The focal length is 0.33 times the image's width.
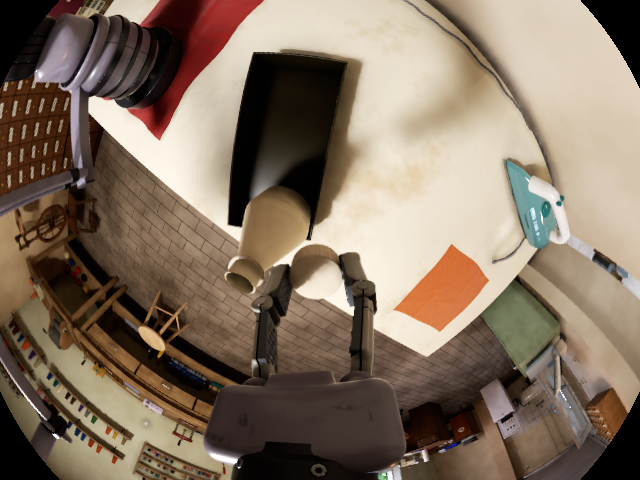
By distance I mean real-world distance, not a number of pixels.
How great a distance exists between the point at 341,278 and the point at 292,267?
0.031 m

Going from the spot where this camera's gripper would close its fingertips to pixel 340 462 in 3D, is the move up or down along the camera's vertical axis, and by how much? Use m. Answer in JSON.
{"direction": "down", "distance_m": 0.023}

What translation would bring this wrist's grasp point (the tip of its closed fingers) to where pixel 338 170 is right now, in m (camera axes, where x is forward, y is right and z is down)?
(0.249, 0.037, -0.152)

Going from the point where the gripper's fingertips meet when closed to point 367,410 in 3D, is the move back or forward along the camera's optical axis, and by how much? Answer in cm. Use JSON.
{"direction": "back", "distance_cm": 8.8}

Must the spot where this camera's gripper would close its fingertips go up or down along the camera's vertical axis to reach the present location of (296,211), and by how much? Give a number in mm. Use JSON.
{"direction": "up", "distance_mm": 65}

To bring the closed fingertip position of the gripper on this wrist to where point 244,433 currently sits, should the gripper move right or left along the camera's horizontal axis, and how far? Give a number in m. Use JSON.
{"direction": "left", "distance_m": 0.016}

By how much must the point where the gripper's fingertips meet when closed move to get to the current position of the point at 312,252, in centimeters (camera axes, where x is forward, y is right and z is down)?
(0.0, -0.2, -1.8)

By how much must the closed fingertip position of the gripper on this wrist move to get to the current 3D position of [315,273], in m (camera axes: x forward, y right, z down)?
(0.002, 0.000, -0.005)

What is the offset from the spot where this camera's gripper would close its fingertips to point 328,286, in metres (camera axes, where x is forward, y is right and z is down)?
(0.006, 0.008, 0.004)

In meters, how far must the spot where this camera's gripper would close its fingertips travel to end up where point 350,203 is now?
0.296

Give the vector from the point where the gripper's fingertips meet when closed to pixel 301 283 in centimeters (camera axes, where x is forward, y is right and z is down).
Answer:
(0.6, -0.9, 0.2)

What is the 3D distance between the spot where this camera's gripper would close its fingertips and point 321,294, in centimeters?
1.4

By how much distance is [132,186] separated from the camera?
1.196 m

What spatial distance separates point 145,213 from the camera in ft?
4.223

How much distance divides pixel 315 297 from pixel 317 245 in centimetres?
3.4

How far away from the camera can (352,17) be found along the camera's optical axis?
24.6 cm

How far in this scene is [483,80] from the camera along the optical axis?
27.4 centimetres

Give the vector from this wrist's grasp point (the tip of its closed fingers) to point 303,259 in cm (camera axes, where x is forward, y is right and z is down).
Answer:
(-0.1, -0.7, -1.4)

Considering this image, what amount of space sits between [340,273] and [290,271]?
3.1cm

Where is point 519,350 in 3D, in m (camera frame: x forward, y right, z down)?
(1.002, 1.595, 0.884)
